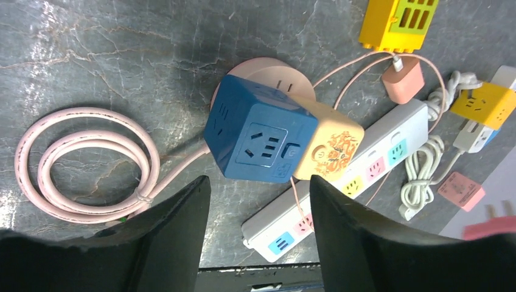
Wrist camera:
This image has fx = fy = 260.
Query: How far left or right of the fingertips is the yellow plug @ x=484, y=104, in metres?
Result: 0.34 metres right.
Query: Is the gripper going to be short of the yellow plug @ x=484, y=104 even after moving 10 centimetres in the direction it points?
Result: Yes
